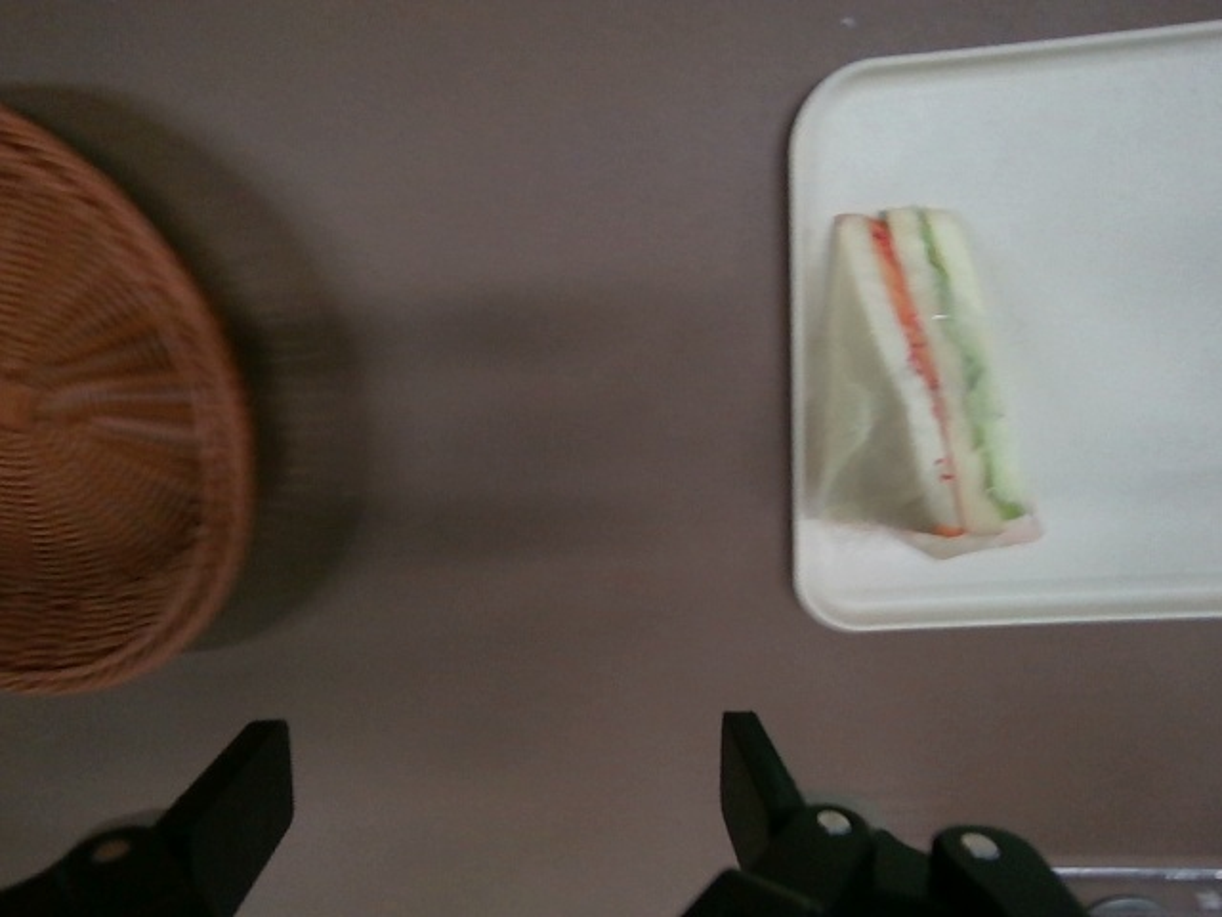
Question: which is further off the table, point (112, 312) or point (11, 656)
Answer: It's point (11, 656).

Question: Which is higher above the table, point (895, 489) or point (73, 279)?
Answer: It's point (895, 489).

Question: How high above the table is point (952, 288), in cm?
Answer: It's 2.4 cm up.

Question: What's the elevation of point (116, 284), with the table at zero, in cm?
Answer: It's 1.7 cm up.

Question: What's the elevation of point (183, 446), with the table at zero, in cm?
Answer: It's 1.6 cm up.

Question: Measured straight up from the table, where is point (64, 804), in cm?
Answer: It's 0.0 cm up.

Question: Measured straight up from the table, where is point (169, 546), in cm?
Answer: It's 1.8 cm up.

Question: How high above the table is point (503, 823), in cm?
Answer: Its height is 0.0 cm.

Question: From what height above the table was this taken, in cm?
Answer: The camera is at 35.7 cm.

